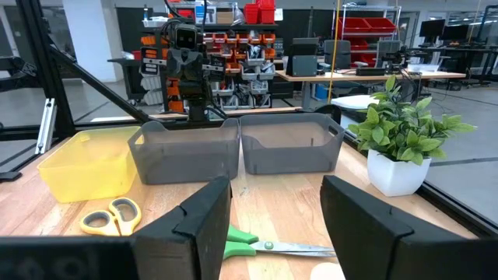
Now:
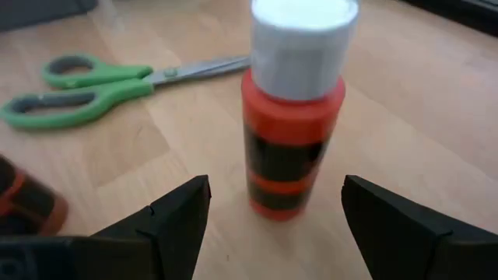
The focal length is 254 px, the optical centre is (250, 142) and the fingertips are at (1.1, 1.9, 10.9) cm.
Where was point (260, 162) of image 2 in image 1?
out of view
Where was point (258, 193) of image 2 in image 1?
out of view
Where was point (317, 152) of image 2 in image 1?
out of view
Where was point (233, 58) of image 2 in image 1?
[311, 247]
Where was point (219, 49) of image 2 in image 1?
[305, 234]
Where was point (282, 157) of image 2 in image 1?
out of view
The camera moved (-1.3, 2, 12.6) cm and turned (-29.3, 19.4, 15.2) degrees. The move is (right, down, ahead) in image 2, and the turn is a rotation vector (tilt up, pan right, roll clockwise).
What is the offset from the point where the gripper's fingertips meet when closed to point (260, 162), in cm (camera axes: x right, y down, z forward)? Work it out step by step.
Match in image 1: out of view, so can't triangulate
Depth by eye ≈ 9.8 cm
Right of the camera = (x − centre x) × depth / focal length = (260 − 250) × 9.8 / 254 = 0.4 cm
Down from the camera = (y − centre y) × depth / focal length = (162 − 142) × 9.8 / 254 = 0.8 cm
From the fingertips = (right, down, depth) − fingertips = (0.4, 0.8, 9.8) − (1.1, 1.9, 10.9) = (-0.7, -1.1, -1.1) cm
Between the fingers? maybe
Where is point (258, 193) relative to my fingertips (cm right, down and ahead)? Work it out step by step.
Match in image 1: out of view, so can't triangulate
Depth by eye ≈ 11.7 cm
Right of the camera = (x − centre x) × depth / focal length = (258 − 250) × 11.7 / 254 = 0.4 cm
Down from the camera = (y − centre y) × depth / focal length = (193 − 142) × 11.7 / 254 = 2.3 cm
From the fingertips = (right, down, depth) − fingertips = (0.4, 2.3, 11.7) − (1.1, 1.9, 10.9) = (-0.7, 0.4, 0.8) cm
Between the fingers? maybe
